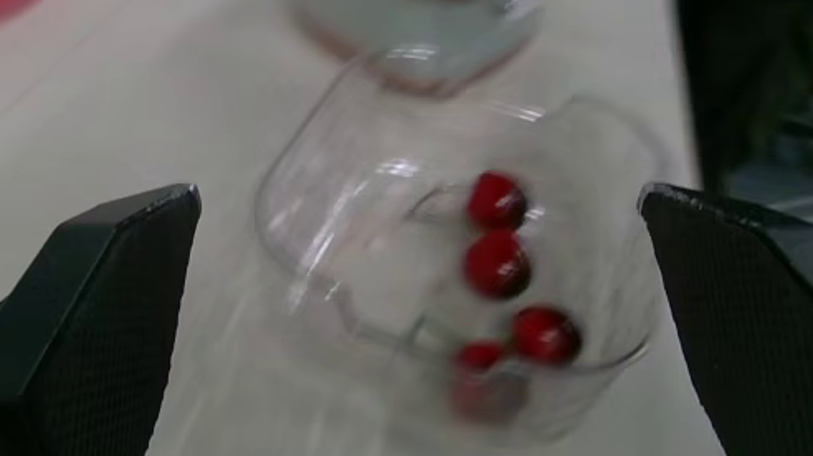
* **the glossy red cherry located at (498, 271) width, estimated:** 30 mm
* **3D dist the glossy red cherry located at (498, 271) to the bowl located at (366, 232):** 70 mm
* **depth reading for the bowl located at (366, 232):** 327 mm
